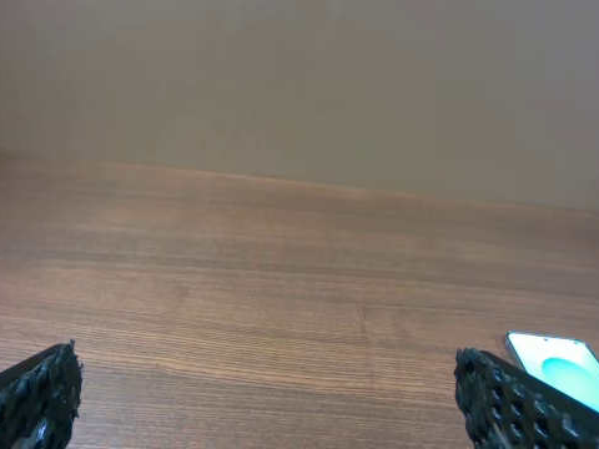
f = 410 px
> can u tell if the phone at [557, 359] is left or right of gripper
Right
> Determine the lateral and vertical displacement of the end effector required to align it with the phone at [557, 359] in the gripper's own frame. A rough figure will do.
9 in to the right; 7 in down
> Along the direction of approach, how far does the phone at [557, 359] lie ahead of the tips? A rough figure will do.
7 in
